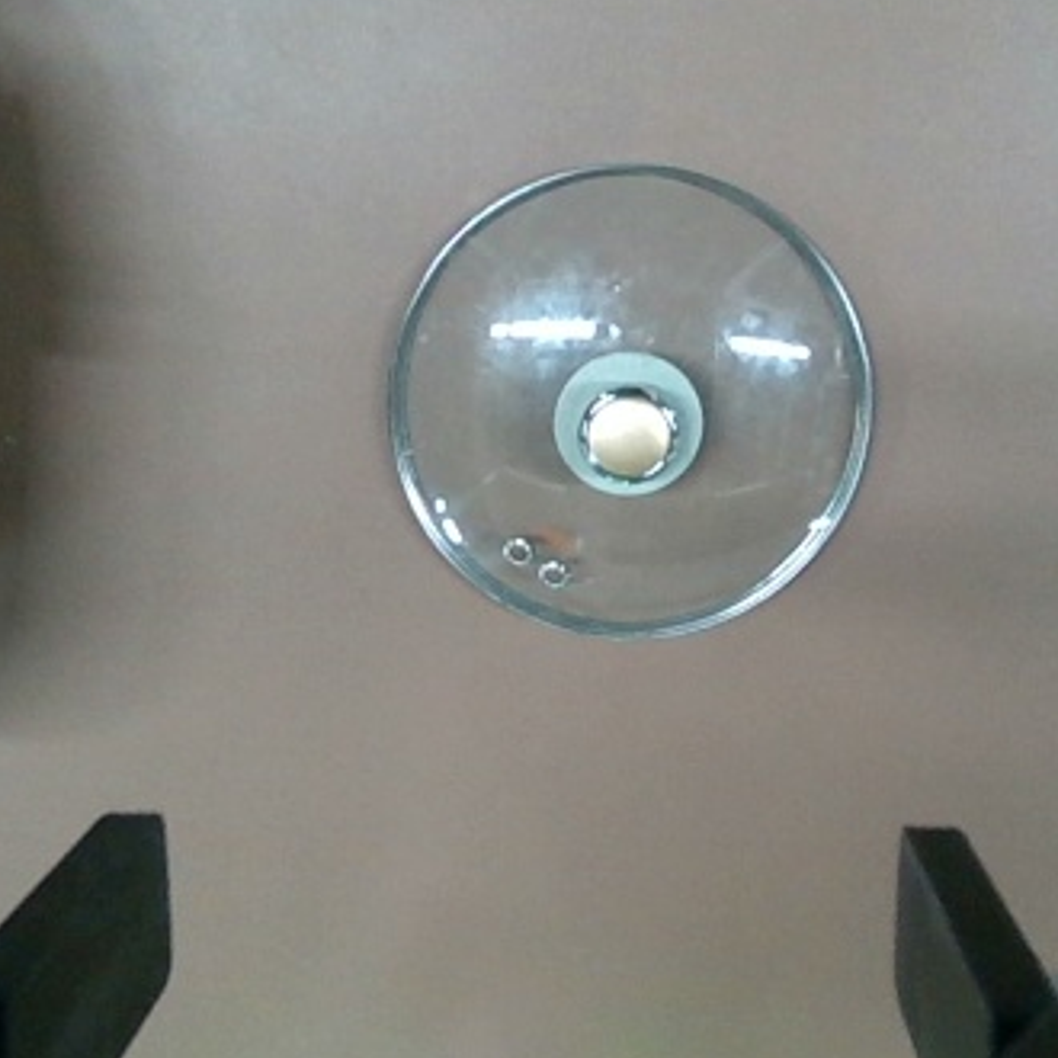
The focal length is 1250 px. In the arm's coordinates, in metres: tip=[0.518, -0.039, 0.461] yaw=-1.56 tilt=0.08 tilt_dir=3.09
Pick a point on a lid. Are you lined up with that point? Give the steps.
Lid: at (636, 376)
Where the gripper would land: (594, 412)
Offset right in the picture ≈ 0.019 m
Offset up in the picture ≈ 0.014 m
Picture right, in the arm's axes = (cos(yaw), sin(yaw)) = (cos(-1.56), sin(-1.56)) = (0.011, -1.000)
Picture up, in the arm's axes = (-sin(yaw), cos(yaw)) = (1.000, 0.011)
Move = offset right × picture right + offset up × picture up = 0.019 × (0.011, -1.000) + 0.014 × (1.000, 0.011) = (0.014, -0.019) m
Goal = tip + move = (0.518, -0.039) + (0.014, -0.019) = (0.532, -0.058) m
Length of the move = √(0.014² + (-0.019)²) = 0.024 m
Lined up (within 0.02 m)? 0.024 ≥ 0.02, so no
